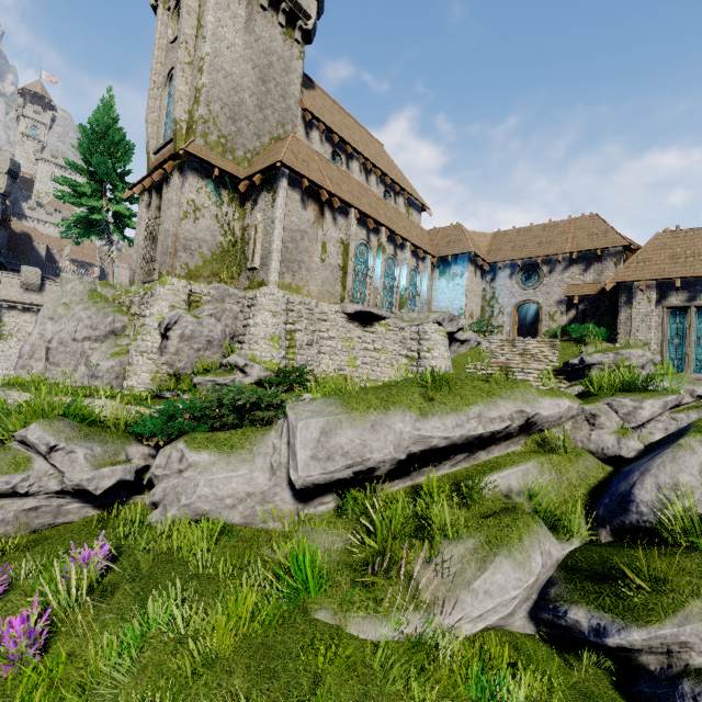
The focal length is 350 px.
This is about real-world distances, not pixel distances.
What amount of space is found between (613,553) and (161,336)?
14993mm

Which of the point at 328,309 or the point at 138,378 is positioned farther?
the point at 328,309

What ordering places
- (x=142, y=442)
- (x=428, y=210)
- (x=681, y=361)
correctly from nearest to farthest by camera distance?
1. (x=142, y=442)
2. (x=681, y=361)
3. (x=428, y=210)

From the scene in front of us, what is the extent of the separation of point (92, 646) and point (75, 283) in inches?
921

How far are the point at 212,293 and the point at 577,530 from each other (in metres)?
16.1

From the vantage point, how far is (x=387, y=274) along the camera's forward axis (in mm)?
22969

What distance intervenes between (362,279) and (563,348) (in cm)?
1240

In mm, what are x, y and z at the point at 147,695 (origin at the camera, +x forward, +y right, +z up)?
(3695, -2142, -3632)

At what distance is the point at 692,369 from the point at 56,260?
99.0m

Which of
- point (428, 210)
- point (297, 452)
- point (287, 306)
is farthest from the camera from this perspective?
point (428, 210)

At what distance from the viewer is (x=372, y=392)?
25.4 feet

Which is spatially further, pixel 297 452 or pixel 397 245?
pixel 397 245

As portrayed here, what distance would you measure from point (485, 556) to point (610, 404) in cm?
525

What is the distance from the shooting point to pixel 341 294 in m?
19.9

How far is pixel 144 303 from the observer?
648 inches

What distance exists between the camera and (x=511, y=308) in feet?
86.4

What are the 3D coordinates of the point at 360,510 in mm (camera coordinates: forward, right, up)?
(6828, 181, -3105)

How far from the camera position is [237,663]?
4.04 metres

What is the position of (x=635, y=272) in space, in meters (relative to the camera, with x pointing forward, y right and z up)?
(19.41, 15.74, 4.34)

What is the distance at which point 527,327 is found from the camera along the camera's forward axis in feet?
101

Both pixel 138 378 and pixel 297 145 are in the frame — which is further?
pixel 297 145

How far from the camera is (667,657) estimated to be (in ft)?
14.1

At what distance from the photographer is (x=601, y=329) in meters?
20.5
